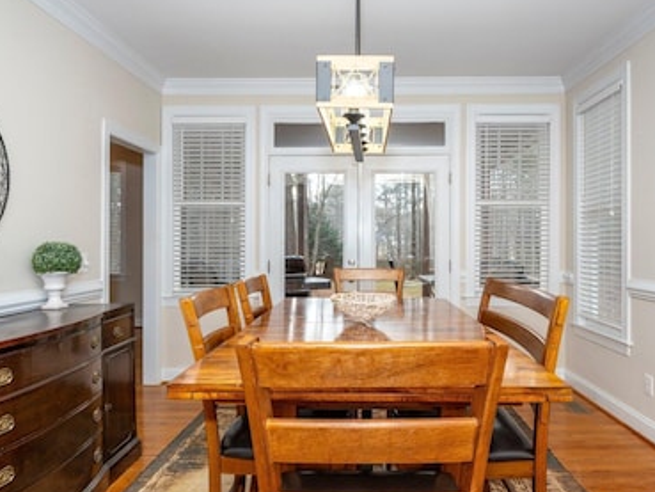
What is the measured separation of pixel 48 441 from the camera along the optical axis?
2057 mm

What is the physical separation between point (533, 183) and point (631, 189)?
1.13 m

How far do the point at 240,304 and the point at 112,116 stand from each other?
213 cm

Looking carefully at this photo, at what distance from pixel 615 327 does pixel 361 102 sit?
105 inches

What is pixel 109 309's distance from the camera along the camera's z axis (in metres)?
2.65

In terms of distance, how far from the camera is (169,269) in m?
4.47

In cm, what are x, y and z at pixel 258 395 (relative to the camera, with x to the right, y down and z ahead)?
(-12, 27, 93)

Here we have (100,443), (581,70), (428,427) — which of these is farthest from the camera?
(581,70)

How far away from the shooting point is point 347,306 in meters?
1.94

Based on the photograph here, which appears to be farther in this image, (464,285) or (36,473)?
(464,285)

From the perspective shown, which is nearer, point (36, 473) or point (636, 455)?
point (36, 473)

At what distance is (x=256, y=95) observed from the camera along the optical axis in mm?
4439

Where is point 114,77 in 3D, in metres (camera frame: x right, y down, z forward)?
(-1.44, -1.14, 3.68)

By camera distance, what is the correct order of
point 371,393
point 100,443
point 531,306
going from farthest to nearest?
point 100,443 → point 531,306 → point 371,393

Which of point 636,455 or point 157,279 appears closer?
point 636,455

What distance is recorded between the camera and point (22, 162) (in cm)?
271

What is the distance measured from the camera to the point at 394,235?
14.5 feet

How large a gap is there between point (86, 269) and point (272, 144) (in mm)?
1847

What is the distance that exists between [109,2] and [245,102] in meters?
1.46

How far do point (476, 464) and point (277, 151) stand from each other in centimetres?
378

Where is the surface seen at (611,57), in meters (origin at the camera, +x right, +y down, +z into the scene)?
(1.96, -1.29, 3.51)

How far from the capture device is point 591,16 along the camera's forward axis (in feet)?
10.4

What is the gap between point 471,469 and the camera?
93 centimetres
